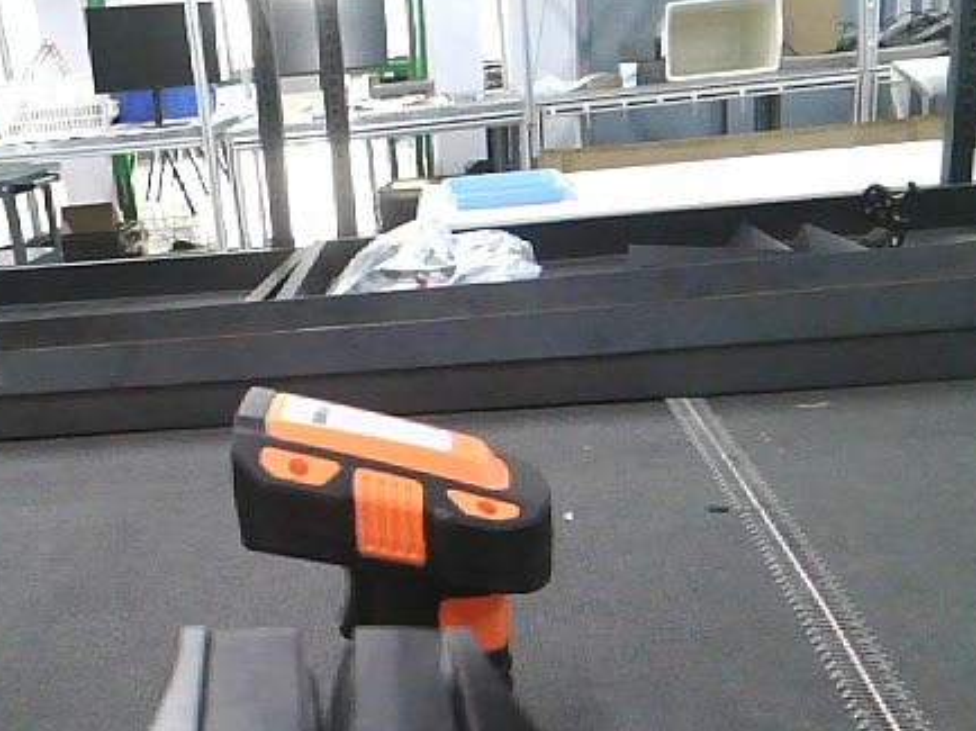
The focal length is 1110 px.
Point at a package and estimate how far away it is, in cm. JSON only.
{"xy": [419, 255], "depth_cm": 163.5}
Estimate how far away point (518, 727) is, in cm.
9.6
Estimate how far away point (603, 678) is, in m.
0.52
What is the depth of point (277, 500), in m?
0.33
